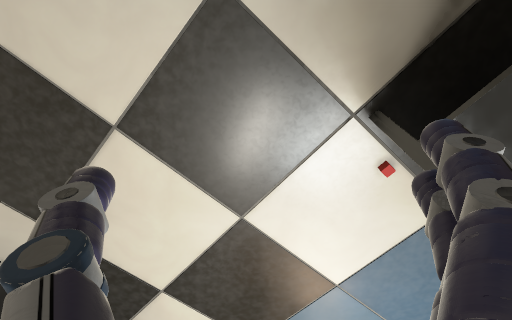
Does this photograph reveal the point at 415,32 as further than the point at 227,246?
No

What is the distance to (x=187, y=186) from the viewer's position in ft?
4.661

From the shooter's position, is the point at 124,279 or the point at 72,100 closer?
the point at 72,100

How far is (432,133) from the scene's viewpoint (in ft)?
0.369

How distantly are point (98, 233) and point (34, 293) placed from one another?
32 mm

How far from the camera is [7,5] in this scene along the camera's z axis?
3.531 ft

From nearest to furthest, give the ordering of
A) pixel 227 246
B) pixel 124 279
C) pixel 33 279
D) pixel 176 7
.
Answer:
1. pixel 33 279
2. pixel 176 7
3. pixel 227 246
4. pixel 124 279

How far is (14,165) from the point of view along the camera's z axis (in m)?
1.376

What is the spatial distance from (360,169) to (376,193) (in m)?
0.166

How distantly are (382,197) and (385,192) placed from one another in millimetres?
31

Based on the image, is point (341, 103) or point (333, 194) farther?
point (333, 194)

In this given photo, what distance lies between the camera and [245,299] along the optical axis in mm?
1779

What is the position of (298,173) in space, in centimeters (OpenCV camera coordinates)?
(20.2, 6.4, 138.3)

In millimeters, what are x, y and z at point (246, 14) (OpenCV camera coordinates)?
(-35, -540, 1083)

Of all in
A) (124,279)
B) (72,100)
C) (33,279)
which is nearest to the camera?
(33,279)

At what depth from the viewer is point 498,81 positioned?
0.856 metres

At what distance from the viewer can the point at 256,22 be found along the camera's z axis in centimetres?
109.5

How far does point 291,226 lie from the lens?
5.005 feet

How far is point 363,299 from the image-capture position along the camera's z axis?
177.1 centimetres

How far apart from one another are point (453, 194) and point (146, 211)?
5.110ft

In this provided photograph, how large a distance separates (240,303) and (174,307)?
1.360ft

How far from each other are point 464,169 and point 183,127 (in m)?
1.267

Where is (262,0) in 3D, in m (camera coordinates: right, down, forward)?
(0.024, -0.581, 1.062)
